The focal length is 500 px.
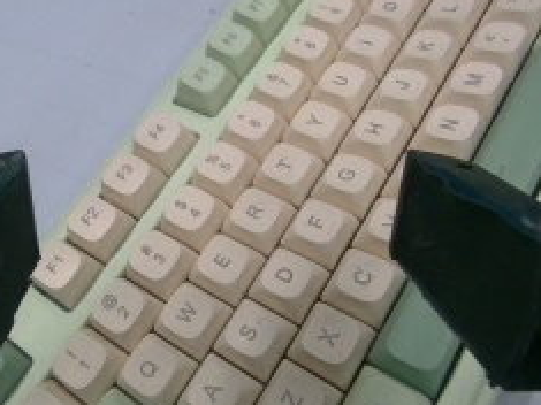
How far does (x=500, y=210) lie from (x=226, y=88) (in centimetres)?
12.1

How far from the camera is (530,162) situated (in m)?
0.152

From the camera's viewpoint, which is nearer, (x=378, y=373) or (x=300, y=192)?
(x=378, y=373)

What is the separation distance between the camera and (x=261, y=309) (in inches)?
5.53

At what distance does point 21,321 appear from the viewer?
0.500 ft

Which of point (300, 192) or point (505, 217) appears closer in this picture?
point (505, 217)

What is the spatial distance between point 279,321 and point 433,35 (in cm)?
11.2

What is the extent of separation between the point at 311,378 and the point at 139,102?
162mm

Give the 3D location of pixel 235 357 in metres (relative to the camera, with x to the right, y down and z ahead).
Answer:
(-0.010, 0.043, 0.136)

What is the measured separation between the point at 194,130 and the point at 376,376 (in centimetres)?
10.3

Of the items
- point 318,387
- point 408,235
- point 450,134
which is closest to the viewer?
point 408,235

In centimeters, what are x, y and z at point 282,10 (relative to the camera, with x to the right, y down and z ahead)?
(0.4, -7.4, 19.8)

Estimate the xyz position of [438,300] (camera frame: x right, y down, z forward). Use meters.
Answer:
(0.030, 0.018, 0.096)

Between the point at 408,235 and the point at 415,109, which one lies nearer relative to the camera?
the point at 408,235

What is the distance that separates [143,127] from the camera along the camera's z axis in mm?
173

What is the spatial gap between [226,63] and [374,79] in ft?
0.173

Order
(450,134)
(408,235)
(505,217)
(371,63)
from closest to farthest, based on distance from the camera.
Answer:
(505,217) → (408,235) → (450,134) → (371,63)

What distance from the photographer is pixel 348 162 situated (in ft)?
0.528

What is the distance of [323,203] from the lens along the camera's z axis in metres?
0.154

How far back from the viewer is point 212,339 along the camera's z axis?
14.2cm

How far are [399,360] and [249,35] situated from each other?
0.125m

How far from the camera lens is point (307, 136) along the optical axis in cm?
16.7

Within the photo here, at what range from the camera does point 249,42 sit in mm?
189
